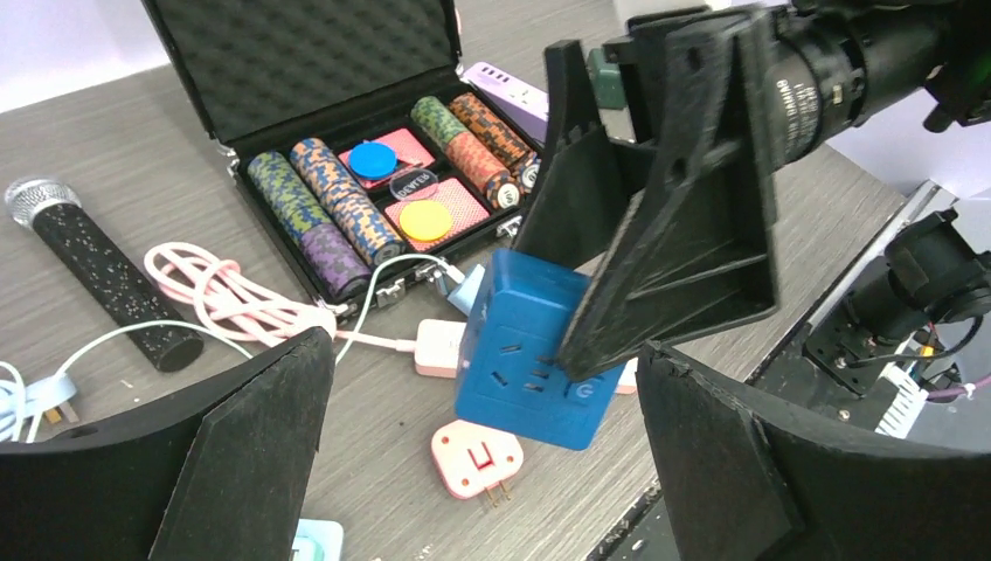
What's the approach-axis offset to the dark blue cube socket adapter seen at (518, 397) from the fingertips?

0.012 m.

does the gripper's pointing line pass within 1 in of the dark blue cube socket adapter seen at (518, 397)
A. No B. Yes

A. No

